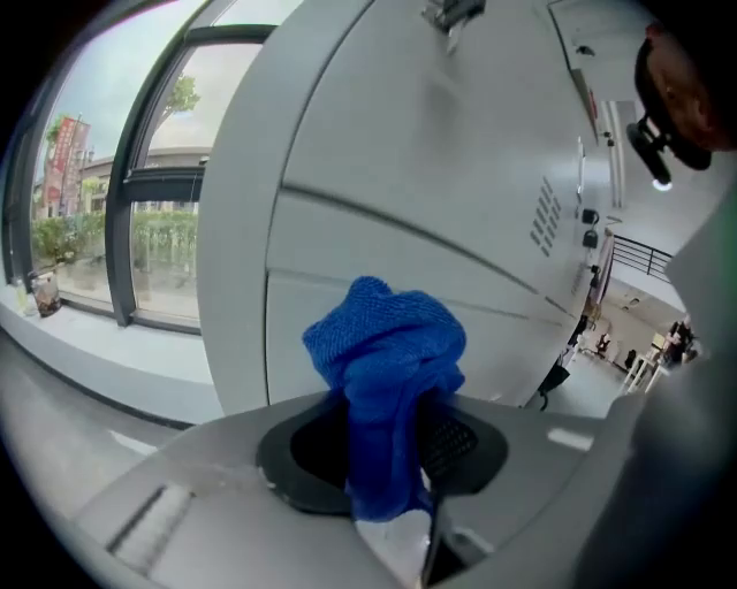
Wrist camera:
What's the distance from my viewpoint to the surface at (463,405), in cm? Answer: 6.5 centimetres
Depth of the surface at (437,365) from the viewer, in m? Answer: 0.083 metres
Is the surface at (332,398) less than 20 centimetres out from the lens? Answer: yes
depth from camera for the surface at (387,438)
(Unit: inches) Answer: 3.1 inches
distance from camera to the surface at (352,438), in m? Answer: 0.080 metres
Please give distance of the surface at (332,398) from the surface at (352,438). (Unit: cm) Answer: 2.8 centimetres
